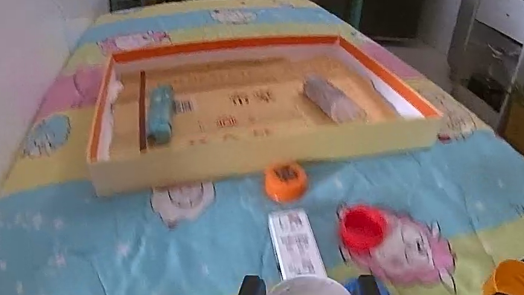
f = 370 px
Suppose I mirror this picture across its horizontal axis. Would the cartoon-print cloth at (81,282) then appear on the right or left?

left

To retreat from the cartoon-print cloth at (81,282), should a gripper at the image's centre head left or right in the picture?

right

